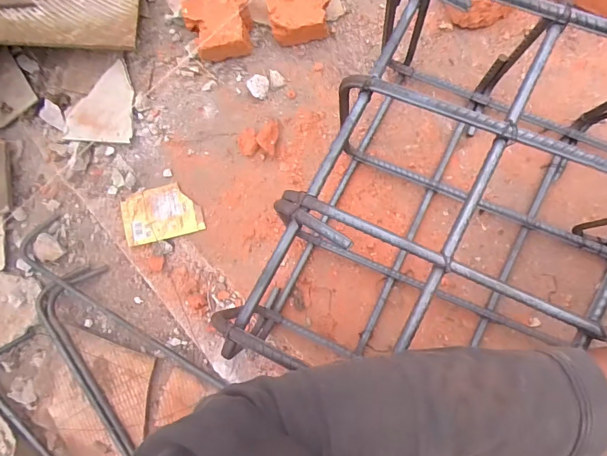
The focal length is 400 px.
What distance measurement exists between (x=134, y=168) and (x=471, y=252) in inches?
17.87

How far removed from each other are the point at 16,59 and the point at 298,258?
19.25 inches

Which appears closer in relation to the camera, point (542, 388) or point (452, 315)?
point (542, 388)

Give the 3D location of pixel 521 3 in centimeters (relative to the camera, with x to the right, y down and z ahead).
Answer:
(17.8, -18.3, 32.3)

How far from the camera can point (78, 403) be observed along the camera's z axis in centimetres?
48.2

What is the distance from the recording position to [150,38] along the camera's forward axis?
55.7 cm

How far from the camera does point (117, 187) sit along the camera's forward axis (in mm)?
539

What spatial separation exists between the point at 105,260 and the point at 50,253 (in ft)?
0.224

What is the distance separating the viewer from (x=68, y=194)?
53.4 centimetres

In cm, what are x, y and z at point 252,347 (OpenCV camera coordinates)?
(-3.8, 9.0, 29.7)

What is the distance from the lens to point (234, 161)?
533 mm

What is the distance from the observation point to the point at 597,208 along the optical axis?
493 mm

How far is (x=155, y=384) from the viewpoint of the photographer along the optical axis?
1.619ft

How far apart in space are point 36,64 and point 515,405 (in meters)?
0.688

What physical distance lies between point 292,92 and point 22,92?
37.4cm

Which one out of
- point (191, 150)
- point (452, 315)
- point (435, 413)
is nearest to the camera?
point (435, 413)

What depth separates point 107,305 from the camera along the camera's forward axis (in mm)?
508

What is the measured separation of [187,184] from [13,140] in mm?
247

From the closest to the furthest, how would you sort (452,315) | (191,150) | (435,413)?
(435,413) → (452,315) → (191,150)

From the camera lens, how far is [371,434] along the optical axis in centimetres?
19.5

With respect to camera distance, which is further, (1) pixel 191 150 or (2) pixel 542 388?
(1) pixel 191 150

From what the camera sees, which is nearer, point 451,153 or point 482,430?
point 482,430

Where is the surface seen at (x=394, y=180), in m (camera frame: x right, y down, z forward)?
(0.118, -0.062, 0.513)
